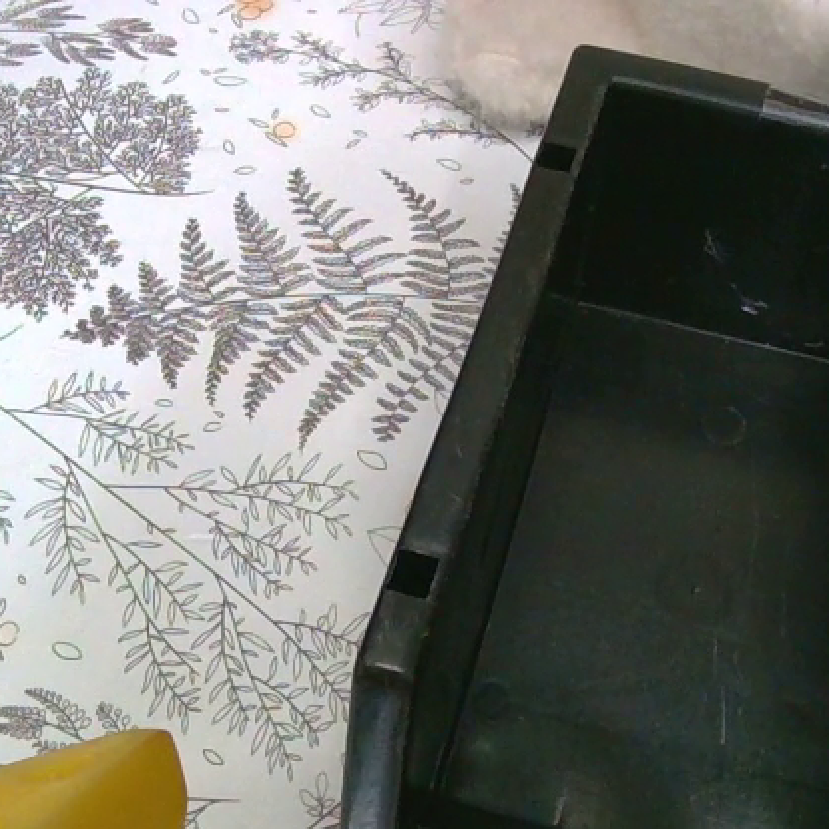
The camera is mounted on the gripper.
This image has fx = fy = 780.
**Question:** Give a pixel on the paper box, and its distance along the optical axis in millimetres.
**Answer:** I can't tell, because I don't see any paper box.

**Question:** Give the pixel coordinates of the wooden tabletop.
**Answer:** I can't answer that: there isn't a wooden tabletop in the photo.

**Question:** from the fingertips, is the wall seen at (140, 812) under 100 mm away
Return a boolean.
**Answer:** No wall in view, so I can't say.

